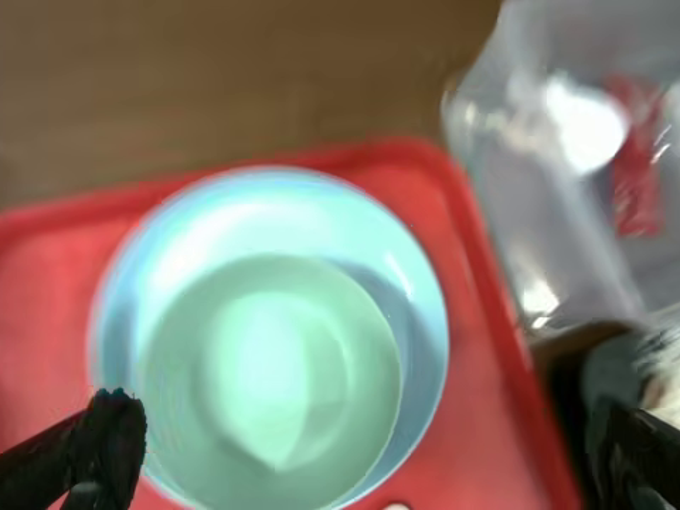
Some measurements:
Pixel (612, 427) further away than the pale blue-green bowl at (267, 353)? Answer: No.
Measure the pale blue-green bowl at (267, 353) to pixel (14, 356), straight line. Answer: 12.6 cm.
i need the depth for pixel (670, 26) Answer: 31.0 cm.
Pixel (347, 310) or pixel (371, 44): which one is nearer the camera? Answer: Pixel (347, 310).
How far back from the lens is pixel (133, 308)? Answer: 24.8 cm.
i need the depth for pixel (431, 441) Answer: 27.0 cm.
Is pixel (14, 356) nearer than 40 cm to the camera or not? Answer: Yes.
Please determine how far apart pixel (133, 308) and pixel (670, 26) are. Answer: 39.7 cm.
